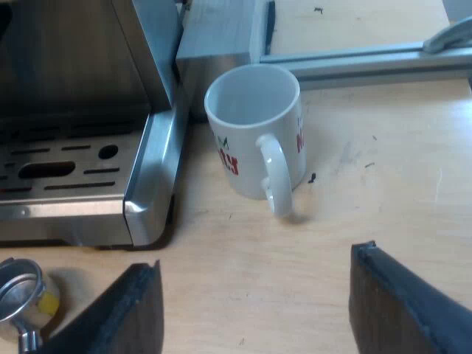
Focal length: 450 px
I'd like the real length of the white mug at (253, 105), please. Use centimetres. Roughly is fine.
12 centimetres.

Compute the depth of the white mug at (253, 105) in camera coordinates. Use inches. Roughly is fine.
17 inches.

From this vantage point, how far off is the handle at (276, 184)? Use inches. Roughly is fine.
14 inches.

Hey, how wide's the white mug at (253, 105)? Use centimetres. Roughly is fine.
8 centimetres.

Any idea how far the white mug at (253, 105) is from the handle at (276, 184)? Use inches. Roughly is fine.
4 inches.

